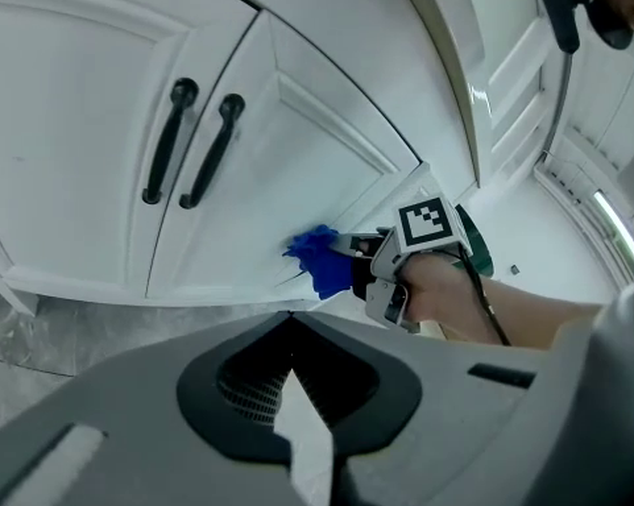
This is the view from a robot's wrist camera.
Estimate the distance between the camera and the black handles at (169, 142). In centimeters, please. Digits only.
=> 8.9
Guess how far point (359, 164) is from the lens. In centimeters, please. Digits only.
=> 17.2
How far is point (173, 280) away from the black handles at (169, 142), in centimeters? Digits only.
=> 20.2
How far from the camera would you say point (173, 280) is, in centimeters? Digits only.
=> 22.9
Point (168, 312) — depth, in centimeters? Digits only.
=> 41.1
i need the depth for point (125, 291)
In centimeters, please. Digits only.
=> 21.1
